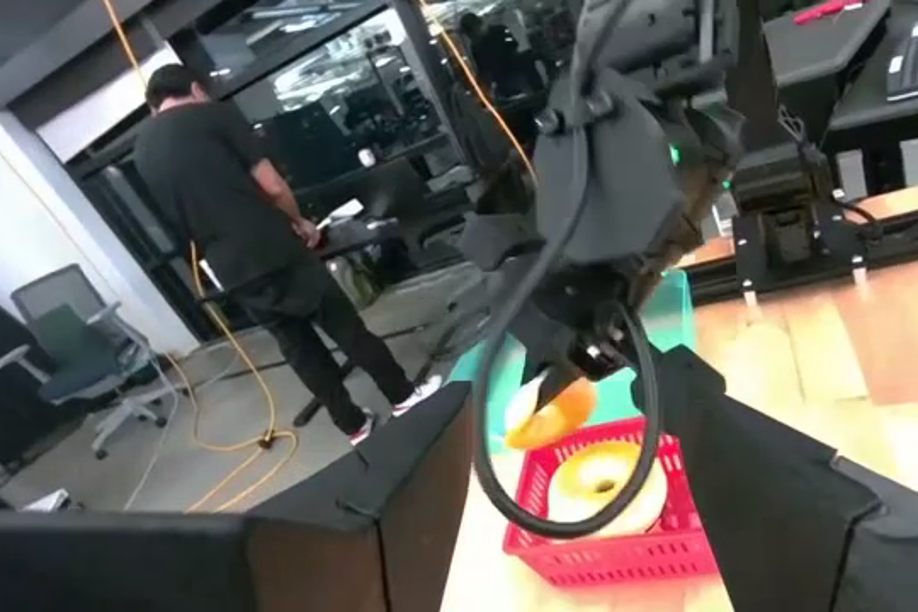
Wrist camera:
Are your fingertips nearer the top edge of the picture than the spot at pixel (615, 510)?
Yep.
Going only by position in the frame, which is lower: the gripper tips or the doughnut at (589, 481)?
The doughnut at (589, 481).
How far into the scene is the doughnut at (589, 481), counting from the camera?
About 39.6 centimetres.
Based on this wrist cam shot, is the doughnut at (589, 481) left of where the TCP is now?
Nope.
